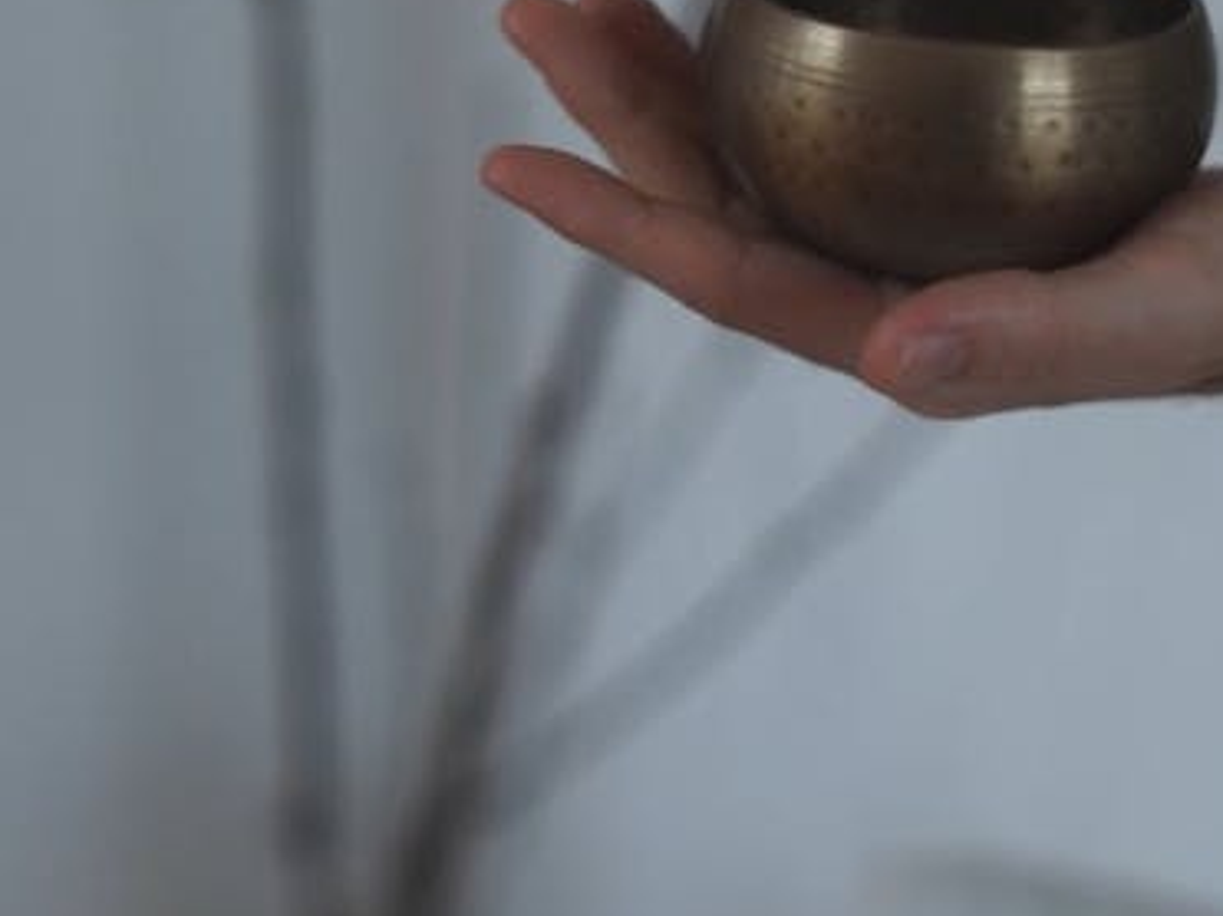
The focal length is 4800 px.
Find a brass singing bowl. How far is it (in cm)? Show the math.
Position in the image: (954, 93)
Edge pixels: (703, 74), (1211, 107)
Span in the image = sqrt((1211 - 703)^2 + (107 - 74)^2) = 509 px
Real span ≈ 9.9 cm
Distance = focal length * real span / span in the image = 4800 * 9.9 / 509 = 93.4 cm
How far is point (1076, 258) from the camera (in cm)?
93.7
